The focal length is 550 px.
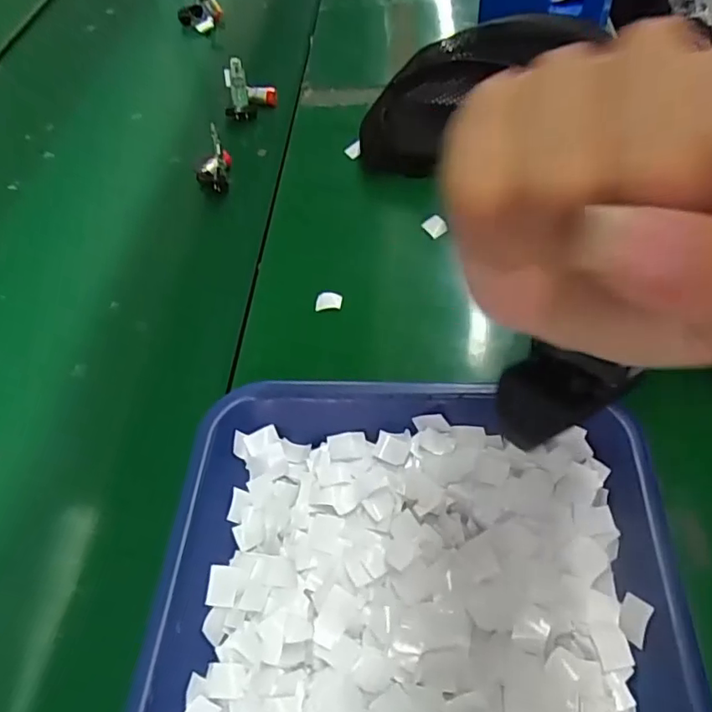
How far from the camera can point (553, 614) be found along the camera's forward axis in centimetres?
26.7

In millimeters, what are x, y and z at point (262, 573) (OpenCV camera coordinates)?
(-49, 115, 291)

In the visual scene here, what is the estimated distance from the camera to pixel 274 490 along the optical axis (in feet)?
1.08

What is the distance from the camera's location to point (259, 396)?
0.34m

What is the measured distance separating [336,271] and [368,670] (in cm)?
35.2

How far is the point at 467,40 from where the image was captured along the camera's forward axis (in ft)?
1.64

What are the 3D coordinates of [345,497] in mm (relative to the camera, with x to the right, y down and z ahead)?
(-6, 81, 314)

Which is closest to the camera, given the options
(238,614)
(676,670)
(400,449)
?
(676,670)

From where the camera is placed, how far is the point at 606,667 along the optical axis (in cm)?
25.5

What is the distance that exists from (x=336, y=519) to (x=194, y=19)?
2.263ft

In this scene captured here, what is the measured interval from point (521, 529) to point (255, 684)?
0.15 m

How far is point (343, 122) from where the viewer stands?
0.55m

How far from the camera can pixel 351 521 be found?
30.8 centimetres

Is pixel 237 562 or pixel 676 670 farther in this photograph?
pixel 237 562

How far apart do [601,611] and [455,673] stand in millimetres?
77

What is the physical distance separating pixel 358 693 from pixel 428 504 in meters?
0.10

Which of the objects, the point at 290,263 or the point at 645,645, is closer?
the point at 645,645

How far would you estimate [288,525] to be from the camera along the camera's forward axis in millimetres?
312

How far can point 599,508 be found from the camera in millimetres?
291

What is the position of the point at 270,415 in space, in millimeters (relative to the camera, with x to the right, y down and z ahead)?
(-53, 37, 342)

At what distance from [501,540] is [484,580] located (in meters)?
0.02

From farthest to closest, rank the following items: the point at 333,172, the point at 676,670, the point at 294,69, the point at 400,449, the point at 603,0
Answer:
the point at 294,69 → the point at 603,0 → the point at 333,172 → the point at 400,449 → the point at 676,670

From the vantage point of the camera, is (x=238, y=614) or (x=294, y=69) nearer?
(x=238, y=614)
